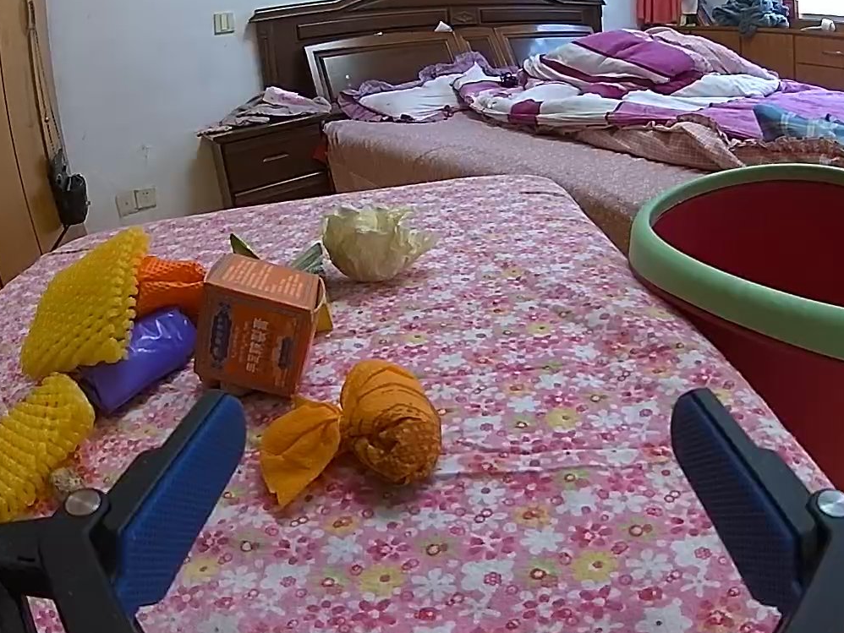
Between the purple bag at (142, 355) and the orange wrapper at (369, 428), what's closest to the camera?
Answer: the orange wrapper
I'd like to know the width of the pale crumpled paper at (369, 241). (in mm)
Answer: approx. 45 millimetres
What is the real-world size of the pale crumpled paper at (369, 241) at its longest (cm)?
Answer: approx. 7.3 centimetres
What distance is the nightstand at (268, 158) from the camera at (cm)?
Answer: approx. 182.5 centimetres
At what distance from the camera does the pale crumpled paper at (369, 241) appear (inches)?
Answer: approx. 12.3 inches
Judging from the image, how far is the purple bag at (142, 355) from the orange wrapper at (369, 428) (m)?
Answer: approx. 0.138 metres
